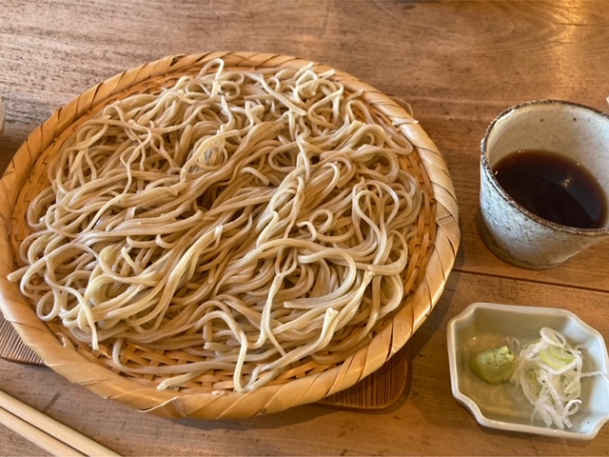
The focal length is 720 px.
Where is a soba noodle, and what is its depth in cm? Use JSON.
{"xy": [226, 226], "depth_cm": 34.3}
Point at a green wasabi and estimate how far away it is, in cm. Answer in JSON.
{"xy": [494, 365], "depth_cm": 31.8}
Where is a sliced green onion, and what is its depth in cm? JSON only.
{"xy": [550, 377], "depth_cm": 31.4}
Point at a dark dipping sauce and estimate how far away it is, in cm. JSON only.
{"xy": [553, 188], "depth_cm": 35.8}
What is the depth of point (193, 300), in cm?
33.1
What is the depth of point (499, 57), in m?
0.469
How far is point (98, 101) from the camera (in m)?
0.392
